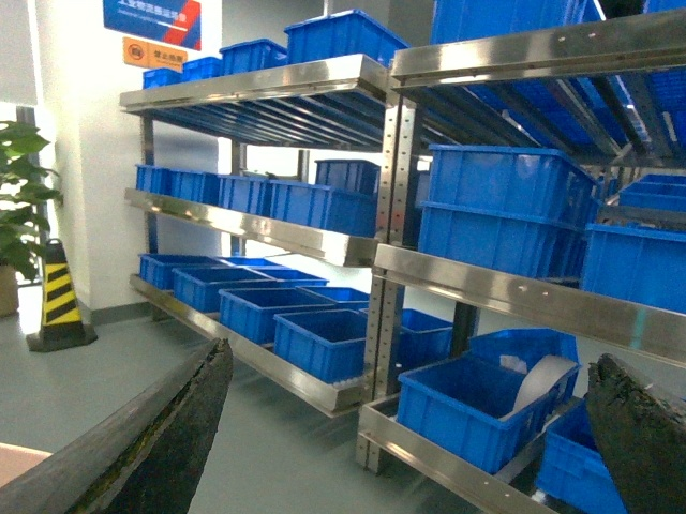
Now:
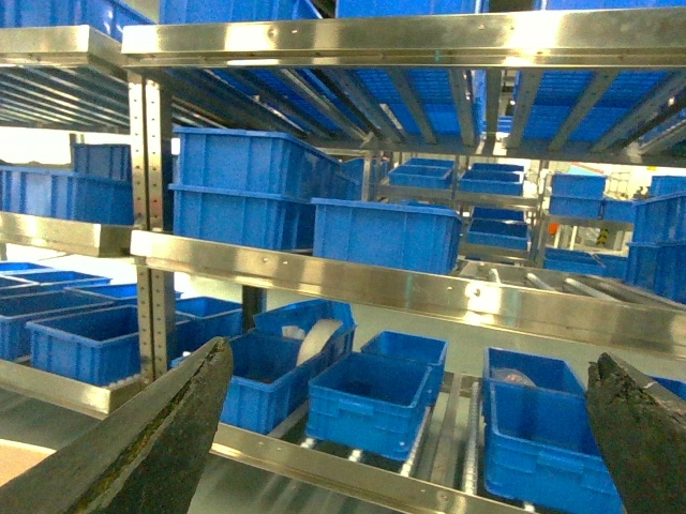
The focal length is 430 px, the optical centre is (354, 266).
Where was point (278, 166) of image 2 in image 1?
[544, 186]
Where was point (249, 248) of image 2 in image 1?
[501, 273]
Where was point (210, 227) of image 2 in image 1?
[458, 246]
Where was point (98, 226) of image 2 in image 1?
[346, 237]
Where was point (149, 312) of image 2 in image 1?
[378, 321]
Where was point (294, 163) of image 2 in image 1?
[560, 183]
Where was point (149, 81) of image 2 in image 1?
[406, 101]
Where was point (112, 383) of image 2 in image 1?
[335, 383]
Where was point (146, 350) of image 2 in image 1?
[370, 358]
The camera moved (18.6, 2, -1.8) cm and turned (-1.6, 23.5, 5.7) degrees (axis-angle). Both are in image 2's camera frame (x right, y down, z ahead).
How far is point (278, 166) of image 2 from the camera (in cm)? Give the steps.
In image 1: (544, 186)
Lens distortion: small
With the camera's turn undone = (544, 186) rotated by (1.6, -23.5, -5.7) degrees = (349, 172)
Parallax in x = 349 − 278 = 71 px
Pixels from centre = 349 − 354 = -5 px
Depth = (focal length × move right − pixels from centre × move ahead) ÷ parallax = (430 × 18.6 − (-5) × (-1.8)) ÷ 71 = (7998 − 9) ÷ 71 = 7989 ÷ 71 = 112.5 cm
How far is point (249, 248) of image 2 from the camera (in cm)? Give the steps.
In image 1: (501, 273)
Lens distortion: small
With the camera's turn undone = (501, 273) rotated by (1.6, -23.5, -5.7) degrees = (319, 255)
Parallax in x = 319 − 249 = 70 px
Pixels from centre = 319 − 354 = -35 px
Depth = (focal length × move right − pixels from centre × move ahead) ÷ parallax = (430 × 18.6 − (-35) × (-1.8)) ÷ 70 = (7998 − 63) ÷ 70 = 7935 ÷ 70 = 113.4 cm
